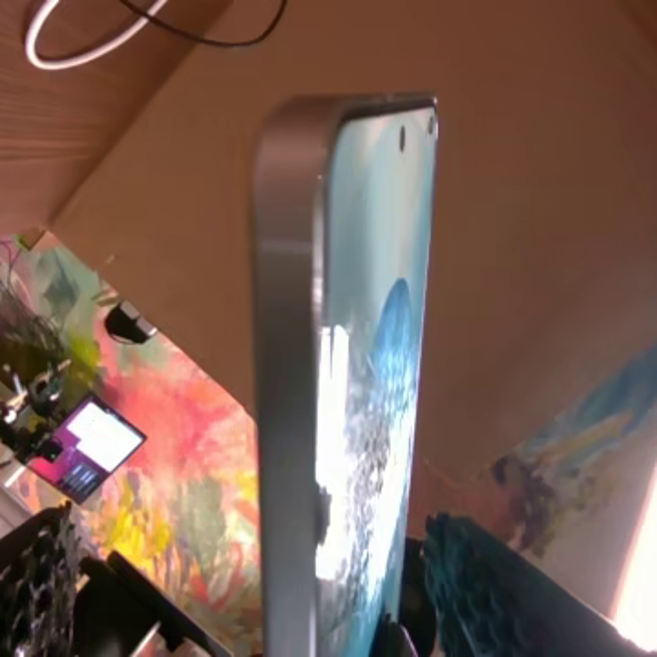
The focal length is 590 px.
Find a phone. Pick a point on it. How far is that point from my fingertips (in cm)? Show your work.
Where the fingertips would meet: at (258, 539), depth ≈ 9.5 cm
Phone: at (99, 438), depth ≈ 249.7 cm
Ahead = object depth - fingertip depth = 249.7 - 9.5 = 240.2 cm
Right of the fingertips ≈ -69.4 cm
Down from the fingertips ≈ 42.4 cm
Straight-line distance = sqrt(ahead^2 + right^2 + down^2) = sqrt(240.2^2 + (-69.4)^2 + 42.4^2) = 253.6 cm
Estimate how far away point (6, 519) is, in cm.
43.0
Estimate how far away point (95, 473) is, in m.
2.496
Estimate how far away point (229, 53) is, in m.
0.831
